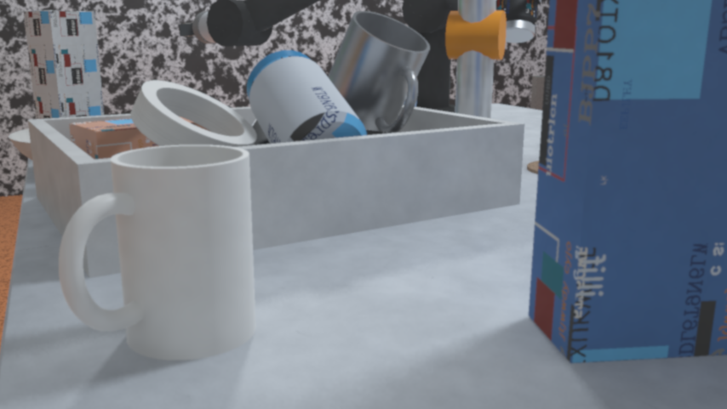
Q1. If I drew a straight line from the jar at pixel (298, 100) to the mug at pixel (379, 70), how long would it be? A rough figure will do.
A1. Around 13 cm

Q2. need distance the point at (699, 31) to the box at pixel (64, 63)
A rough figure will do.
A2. Around 84 cm

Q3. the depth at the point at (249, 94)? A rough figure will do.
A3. Around 59 cm

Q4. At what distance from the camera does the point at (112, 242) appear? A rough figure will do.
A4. Around 44 cm

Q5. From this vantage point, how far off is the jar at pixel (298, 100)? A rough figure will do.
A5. Around 54 cm

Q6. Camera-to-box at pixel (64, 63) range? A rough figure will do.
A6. Around 92 cm

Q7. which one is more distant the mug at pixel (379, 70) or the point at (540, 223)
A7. The mug at pixel (379, 70)

